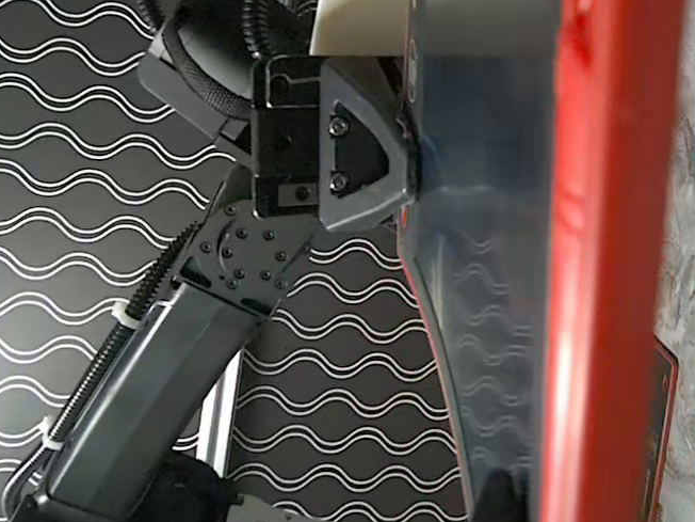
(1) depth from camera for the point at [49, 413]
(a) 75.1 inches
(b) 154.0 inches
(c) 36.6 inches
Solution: c
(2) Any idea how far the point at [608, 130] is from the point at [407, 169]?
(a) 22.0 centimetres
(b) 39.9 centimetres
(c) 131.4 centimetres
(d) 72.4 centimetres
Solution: a
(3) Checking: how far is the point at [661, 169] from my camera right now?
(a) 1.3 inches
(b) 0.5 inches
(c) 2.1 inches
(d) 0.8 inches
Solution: c
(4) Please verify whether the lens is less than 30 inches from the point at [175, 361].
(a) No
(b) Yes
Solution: b
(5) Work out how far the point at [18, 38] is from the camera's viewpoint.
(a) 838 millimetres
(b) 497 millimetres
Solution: a
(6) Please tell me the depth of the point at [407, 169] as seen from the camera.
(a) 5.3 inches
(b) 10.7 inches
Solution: b
